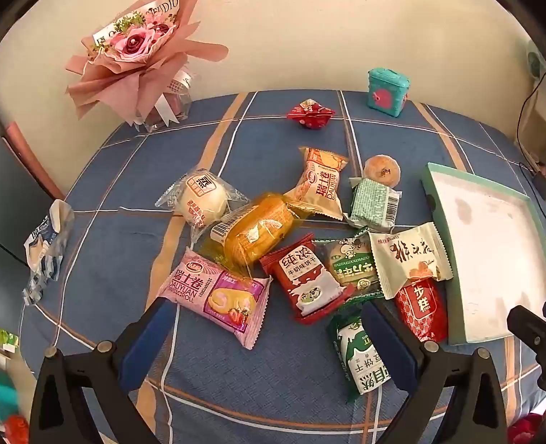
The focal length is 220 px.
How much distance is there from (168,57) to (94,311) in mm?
402

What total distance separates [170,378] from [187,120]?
18.71 inches

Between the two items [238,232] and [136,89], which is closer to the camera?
[238,232]

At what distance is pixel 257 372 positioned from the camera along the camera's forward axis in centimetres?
15.9

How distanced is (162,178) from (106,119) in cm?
43.4

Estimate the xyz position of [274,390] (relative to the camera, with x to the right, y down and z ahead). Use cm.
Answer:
(0.3, 14.2, 14.8)

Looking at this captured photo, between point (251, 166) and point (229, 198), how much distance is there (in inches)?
3.42

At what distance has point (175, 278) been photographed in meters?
0.187

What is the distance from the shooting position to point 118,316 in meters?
0.195

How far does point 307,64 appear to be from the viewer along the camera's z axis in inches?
17.12

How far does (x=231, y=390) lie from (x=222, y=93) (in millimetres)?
621

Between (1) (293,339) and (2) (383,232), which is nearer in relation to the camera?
(1) (293,339)

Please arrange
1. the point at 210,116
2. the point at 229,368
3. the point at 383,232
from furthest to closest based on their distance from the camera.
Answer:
the point at 210,116
the point at 383,232
the point at 229,368

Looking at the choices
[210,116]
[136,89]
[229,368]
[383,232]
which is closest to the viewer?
[229,368]

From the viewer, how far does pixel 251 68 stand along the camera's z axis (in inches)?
18.01

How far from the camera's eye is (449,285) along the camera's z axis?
0.542 ft

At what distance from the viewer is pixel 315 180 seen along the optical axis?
22.8 cm

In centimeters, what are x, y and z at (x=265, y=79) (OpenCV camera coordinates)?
(-1.6, -36.5, 47.8)

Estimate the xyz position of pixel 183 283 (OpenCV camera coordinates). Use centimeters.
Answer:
(-8.1, 5.5, 18.3)

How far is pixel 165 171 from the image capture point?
1.077ft

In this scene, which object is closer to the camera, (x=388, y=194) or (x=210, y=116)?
(x=388, y=194)

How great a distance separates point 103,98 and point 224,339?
40.4 cm

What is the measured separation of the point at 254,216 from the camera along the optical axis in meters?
0.200
